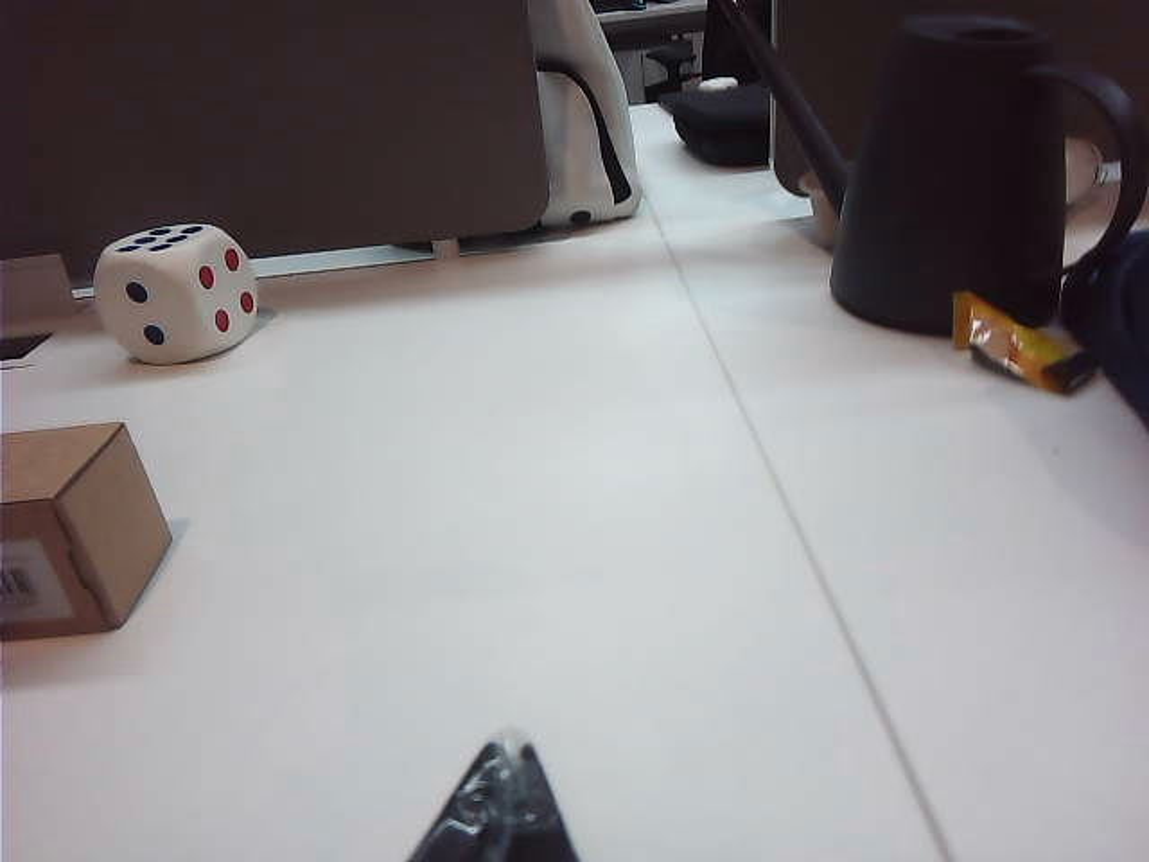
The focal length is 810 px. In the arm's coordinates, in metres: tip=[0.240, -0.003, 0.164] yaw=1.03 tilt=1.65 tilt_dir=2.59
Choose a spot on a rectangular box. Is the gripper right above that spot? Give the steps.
Rectangular box: pixel (85, 537)
Going straight down, the gripper lands: below the image
Gap right in the image ≈ -0.207 m
Gap up in the image ≈ 0.206 m
Image right, in the arm's axes = (cos(yaw), sin(yaw)) = (cos(1.03), sin(1.03)) = (0.515, 0.857)
Image up, in the arm's axes = (-sin(yaw), cos(yaw)) = (-0.857, 0.515)
Move = gap right · image right + gap up · image up = -0.207 · (0.515, 0.857) + 0.206 · (-0.857, 0.515) = (-0.283, -0.071) m
New position = tip + move = (0.240, -0.003) + (-0.283, -0.071) = (-0.043, -0.074) m
Distance to move = √((-0.283)² + (-0.071)²) = 0.292 m
Lined up (within 0.02 m)? 0.292 ≥ 0.02, so no
